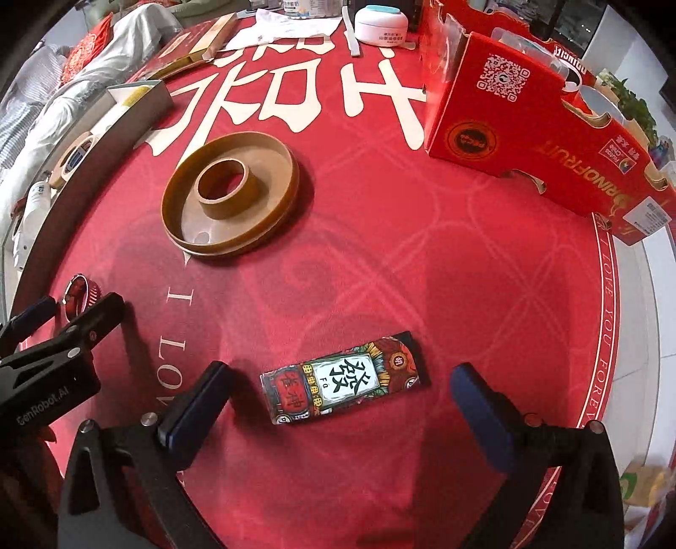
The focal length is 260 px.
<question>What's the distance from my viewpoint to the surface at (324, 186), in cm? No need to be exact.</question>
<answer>14 centimeters</answer>
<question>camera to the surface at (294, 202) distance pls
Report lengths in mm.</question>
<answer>135 millimeters</answer>
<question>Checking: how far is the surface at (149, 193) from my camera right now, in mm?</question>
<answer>141 millimeters</answer>
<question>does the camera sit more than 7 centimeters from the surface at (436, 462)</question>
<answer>yep</answer>
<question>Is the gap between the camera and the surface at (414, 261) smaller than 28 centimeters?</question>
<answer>yep</answer>
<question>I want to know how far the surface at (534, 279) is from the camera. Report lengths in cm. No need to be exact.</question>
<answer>12 centimeters</answer>
